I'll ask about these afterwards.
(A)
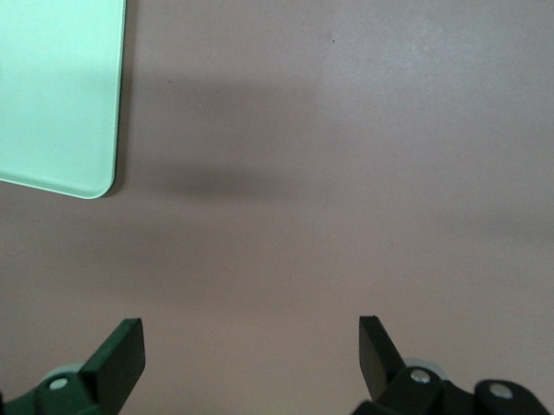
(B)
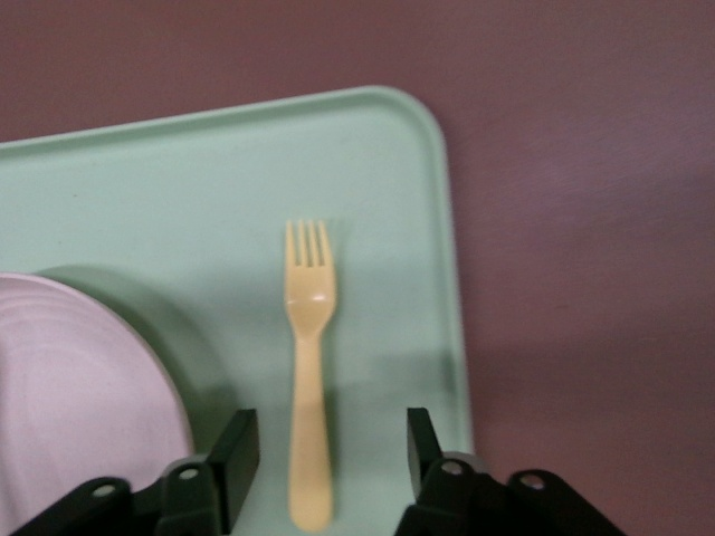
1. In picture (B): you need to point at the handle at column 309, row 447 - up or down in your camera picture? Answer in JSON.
{"result": "down"}
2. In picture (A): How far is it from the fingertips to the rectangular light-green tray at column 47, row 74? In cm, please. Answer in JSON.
{"result_cm": 38.8}
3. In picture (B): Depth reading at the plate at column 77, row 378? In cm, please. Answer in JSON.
{"result_cm": 23.5}
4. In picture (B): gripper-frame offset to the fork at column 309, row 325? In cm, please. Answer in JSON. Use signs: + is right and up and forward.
{"right_cm": -1.3, "up_cm": 2.7, "forward_cm": 5.1}
